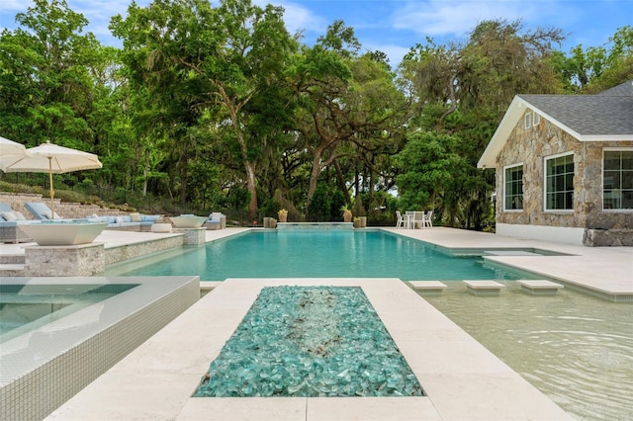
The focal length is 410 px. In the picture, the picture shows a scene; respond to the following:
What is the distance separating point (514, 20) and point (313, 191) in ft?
42.5

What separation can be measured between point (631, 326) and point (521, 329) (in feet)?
3.56

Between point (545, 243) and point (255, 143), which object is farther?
point (255, 143)

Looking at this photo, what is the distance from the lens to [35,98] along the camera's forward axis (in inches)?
904

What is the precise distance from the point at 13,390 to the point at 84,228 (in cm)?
477

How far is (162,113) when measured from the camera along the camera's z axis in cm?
2102

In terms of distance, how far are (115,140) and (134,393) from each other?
1024 inches

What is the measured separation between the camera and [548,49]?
17.5 metres

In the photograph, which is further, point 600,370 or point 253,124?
point 253,124

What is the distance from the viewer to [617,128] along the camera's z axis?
1020cm

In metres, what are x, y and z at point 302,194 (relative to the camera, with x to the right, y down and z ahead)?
(-0.99, -1.13, 28.08)

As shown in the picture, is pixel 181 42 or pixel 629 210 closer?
pixel 629 210

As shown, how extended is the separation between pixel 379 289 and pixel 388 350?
222 cm

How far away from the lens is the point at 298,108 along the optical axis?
22312 millimetres

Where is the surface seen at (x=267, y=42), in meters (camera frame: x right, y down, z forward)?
(-2.34, -8.07, 19.47)

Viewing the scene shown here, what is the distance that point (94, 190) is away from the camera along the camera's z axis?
831 inches

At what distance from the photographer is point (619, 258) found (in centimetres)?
776

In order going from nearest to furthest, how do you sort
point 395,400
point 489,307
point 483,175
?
point 395,400 → point 489,307 → point 483,175

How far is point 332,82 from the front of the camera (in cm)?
2086

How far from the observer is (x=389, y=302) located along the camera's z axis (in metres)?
4.34

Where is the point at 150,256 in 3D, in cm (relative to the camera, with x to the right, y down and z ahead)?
(-377, 105, 925)

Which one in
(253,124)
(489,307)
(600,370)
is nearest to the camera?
(600,370)

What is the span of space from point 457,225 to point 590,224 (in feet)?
35.2
